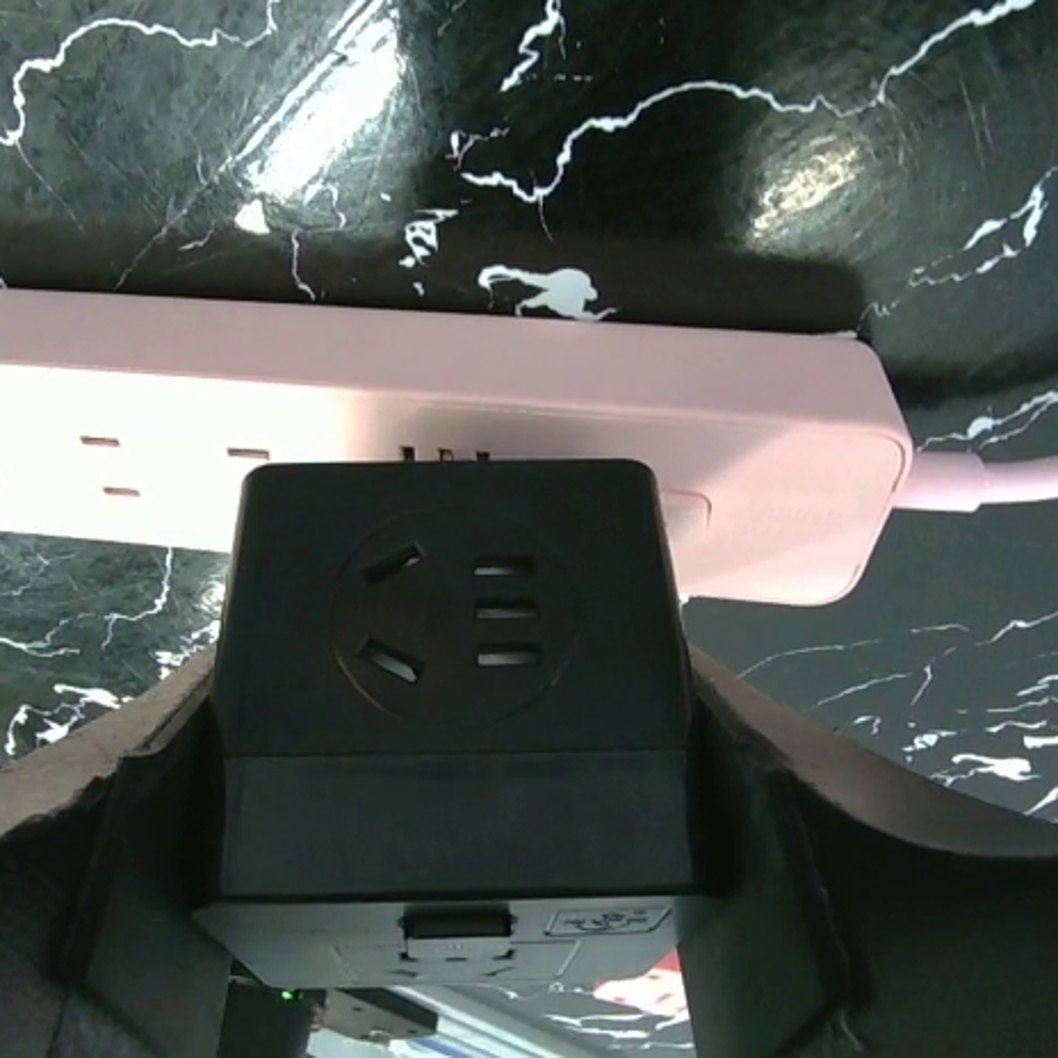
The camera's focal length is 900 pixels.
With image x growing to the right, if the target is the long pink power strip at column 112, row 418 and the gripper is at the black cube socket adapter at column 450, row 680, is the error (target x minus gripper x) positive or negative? Negative.
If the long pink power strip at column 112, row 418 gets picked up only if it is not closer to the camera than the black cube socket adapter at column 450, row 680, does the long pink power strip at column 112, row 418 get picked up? Yes.
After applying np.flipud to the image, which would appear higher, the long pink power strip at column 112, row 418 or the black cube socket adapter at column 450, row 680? The black cube socket adapter.
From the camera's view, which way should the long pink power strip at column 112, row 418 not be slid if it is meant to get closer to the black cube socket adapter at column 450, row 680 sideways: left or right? Left.
